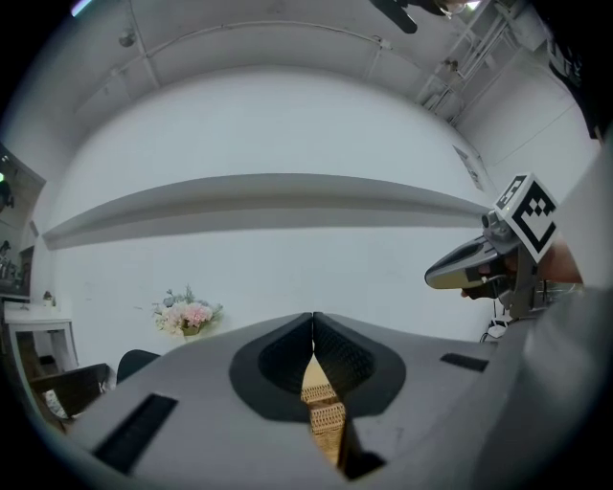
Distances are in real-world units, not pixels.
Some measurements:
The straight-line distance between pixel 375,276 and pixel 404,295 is 0.203 metres.
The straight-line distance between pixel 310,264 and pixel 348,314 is 0.267 metres.
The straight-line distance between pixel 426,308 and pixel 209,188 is 1.225 metres.
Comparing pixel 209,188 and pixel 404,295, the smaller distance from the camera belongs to pixel 209,188.
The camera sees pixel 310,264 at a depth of 0.599 metres.
